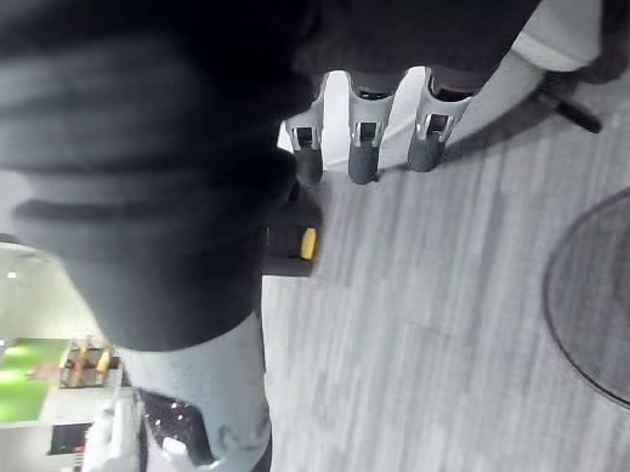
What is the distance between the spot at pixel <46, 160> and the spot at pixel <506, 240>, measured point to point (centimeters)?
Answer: About 83.0 centimeters apart.
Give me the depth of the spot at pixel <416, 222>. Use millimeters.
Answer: Roughly 1004 millimeters from the viewpoint.
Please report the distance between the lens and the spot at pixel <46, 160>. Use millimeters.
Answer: About 48 millimeters from the camera.
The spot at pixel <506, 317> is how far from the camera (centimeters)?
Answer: Somewhere near 72.6 centimeters.
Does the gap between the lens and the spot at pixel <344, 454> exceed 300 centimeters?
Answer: No
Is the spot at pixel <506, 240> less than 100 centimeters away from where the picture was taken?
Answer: Yes
